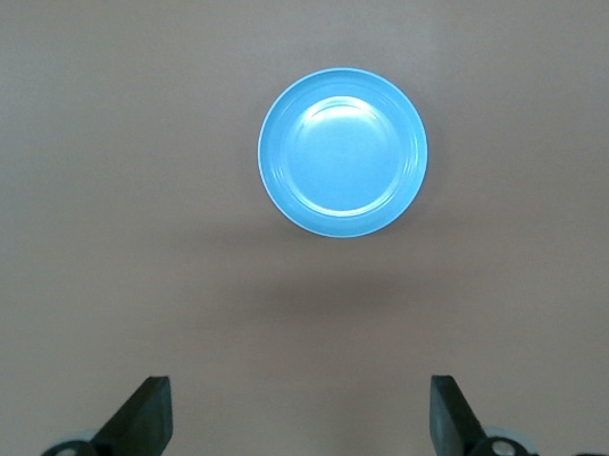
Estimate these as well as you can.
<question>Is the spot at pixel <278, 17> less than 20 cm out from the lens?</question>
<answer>no</answer>
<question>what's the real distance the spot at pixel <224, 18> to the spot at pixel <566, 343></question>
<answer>59.5 cm</answer>
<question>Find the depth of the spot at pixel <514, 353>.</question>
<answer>57.4 cm</answer>
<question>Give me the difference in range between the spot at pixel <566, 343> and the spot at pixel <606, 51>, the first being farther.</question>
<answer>8.2 cm</answer>
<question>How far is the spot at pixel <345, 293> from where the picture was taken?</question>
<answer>56.9 cm</answer>
